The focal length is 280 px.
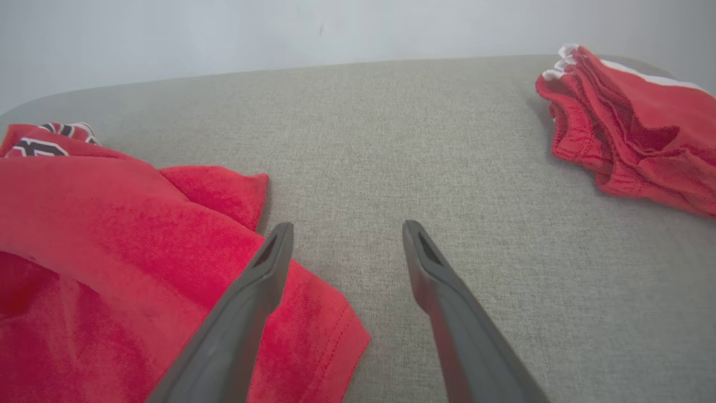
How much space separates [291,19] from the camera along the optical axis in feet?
1.521

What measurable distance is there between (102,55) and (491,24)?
75.8cm

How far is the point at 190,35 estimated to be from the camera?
1.623ft

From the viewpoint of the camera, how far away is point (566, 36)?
43.7 centimetres

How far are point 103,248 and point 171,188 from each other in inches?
2.06

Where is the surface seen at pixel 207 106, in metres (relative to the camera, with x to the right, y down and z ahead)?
(-0.170, -0.129, 0.303)

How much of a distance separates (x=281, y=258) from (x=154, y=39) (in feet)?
2.162

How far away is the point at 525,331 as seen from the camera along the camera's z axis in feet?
0.452

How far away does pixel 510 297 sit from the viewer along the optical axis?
14.8 centimetres

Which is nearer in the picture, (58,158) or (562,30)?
(58,158)

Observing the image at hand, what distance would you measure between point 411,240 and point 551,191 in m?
0.148

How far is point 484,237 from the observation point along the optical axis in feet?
0.555

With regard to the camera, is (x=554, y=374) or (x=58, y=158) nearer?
(x=554, y=374)

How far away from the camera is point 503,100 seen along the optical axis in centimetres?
25.9

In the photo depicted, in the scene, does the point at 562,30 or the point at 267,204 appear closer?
the point at 267,204

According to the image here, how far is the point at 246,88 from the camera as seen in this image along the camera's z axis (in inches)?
13.00

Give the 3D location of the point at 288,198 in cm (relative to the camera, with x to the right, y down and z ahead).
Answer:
(-5.1, -1.7, 20.2)

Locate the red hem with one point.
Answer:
(312, 331)
